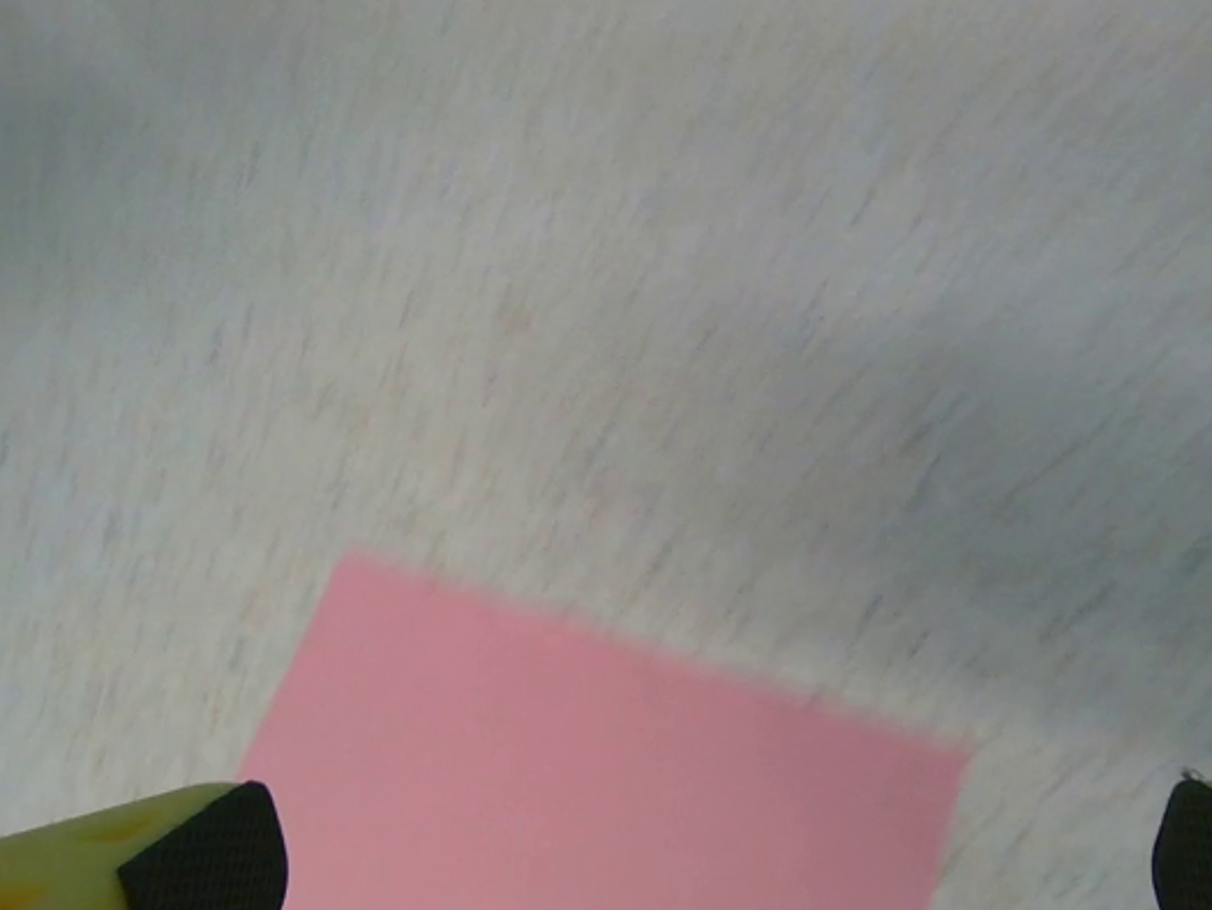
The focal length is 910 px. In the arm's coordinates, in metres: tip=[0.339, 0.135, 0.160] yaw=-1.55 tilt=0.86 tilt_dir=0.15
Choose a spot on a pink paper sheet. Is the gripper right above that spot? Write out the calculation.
Pink paper sheet: at (557, 830)
Spot straight below the gripper: (807, 848)
Gap right in the picture ≈ -0.067 m
Gap up in the picture ≈ 0.005 m
Picture right, in the arm's axes = (cos(yaw), sin(yaw)) = (cos(-1.55), sin(-1.55)) = (0.021, -1.000)
Picture up, in the arm's axes = (-sin(yaw), cos(yaw)) = (1.000, 0.021)
Move = gap right × picture right + gap up × picture up = -0.067 × (0.021, -1.000) + 0.005 × (1.000, 0.021) = (0.004, 0.067) m
Goal = tip + move = (0.339, 0.135) + (0.004, 0.067) = (0.343, 0.202) m
Distance to move = √(0.004² + 0.067²) = 0.067 m
Lined up (within 0.02 m)? 0.067 ≥ 0.02, so no
